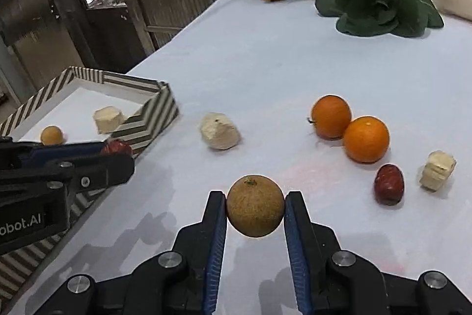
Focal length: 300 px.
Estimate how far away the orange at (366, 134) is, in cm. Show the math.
Actual span: about 3.3 cm
Opposite edges: (366, 116), (366, 163)
Span in the image = 163 - 116 = 47 px
Depth = focal length * actual span / span in the image = 300 * 3.3 / 47 = 21.1 cm
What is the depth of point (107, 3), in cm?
153.3
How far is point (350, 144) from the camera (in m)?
0.206
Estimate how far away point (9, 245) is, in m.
0.070
